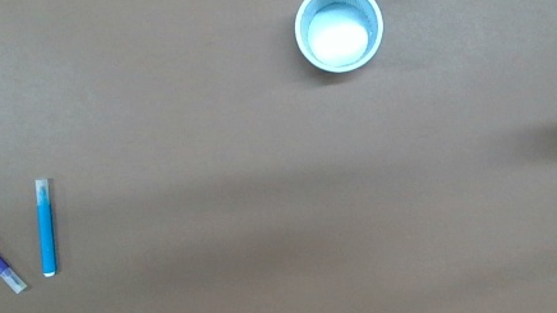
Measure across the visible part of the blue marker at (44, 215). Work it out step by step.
Actual span ≈ 13.3 cm
Opposite edges: (42, 179), (50, 277)
Span in pixels = sqrt((50 - 42)^2 + (277 - 179)^2) = 98 px
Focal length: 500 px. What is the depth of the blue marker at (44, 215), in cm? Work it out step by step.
Depth = focal length * actual span / span in pixels = 500 * 13.3 / 98 = 67.9 cm
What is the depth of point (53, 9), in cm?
62.2
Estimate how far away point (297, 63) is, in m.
0.61
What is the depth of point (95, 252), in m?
0.66
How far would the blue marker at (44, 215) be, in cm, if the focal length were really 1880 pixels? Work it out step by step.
Depth = focal length * actual span / span in pixels = 1880 * 13.3 / 98 = 255.1 cm
